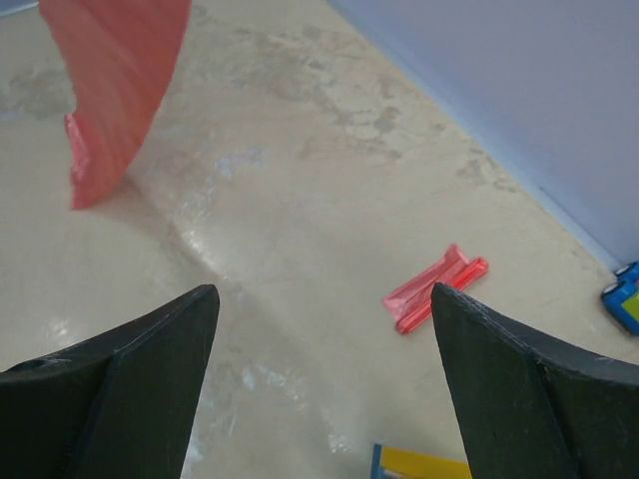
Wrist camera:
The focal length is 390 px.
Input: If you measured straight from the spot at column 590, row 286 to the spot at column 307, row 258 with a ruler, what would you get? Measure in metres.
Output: 0.321 metres
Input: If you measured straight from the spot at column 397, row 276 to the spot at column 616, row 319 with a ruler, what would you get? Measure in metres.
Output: 0.245 metres
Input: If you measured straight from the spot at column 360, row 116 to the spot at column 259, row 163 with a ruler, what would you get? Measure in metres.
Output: 0.148 metres
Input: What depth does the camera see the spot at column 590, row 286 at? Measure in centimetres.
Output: The depth is 43.9 centimetres.
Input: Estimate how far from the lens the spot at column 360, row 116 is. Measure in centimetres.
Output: Its depth is about 50.0 centimetres.
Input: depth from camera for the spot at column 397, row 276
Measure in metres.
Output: Depth: 0.415 metres.
